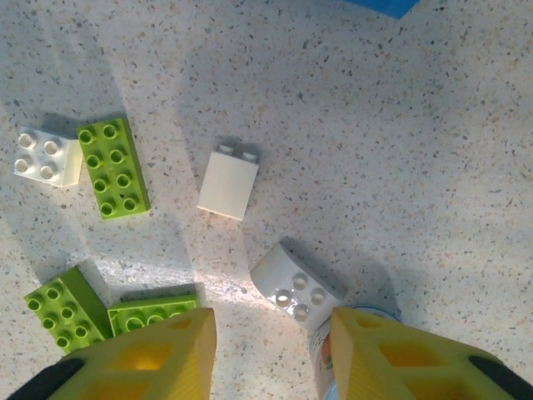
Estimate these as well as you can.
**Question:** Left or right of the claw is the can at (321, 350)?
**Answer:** right

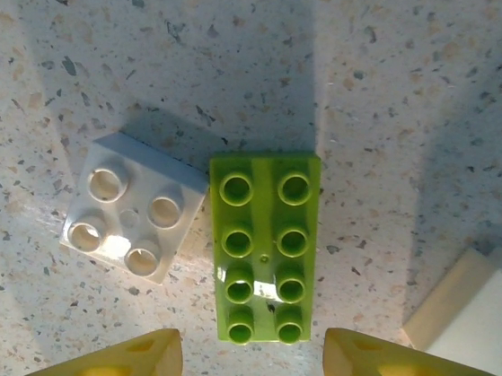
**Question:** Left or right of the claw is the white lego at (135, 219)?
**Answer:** left

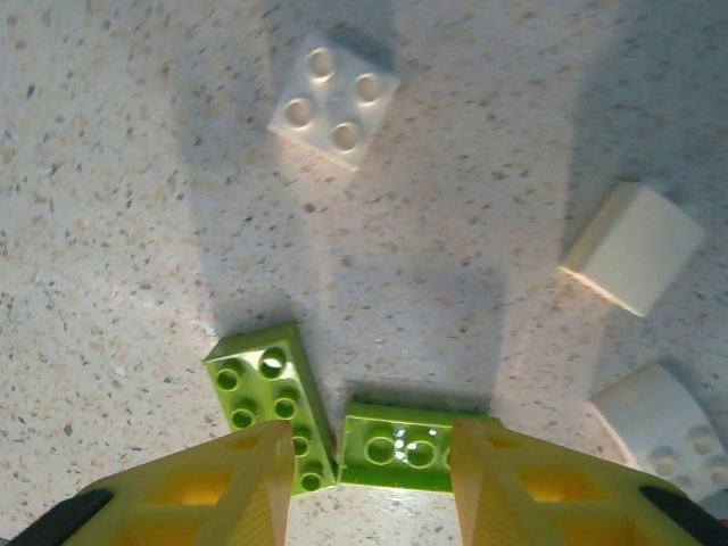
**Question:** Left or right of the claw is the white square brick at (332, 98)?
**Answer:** left

